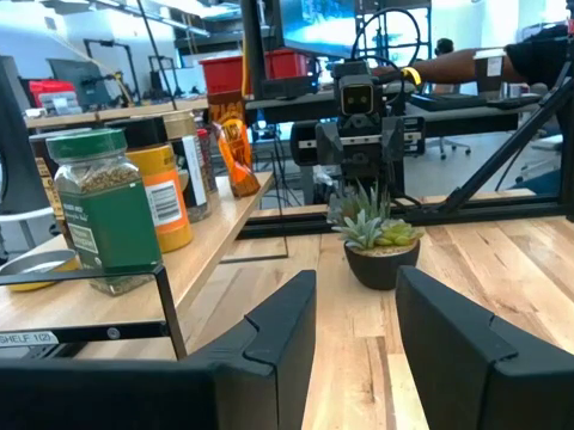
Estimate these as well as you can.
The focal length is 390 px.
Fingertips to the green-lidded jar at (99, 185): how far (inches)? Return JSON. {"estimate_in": 8.0}
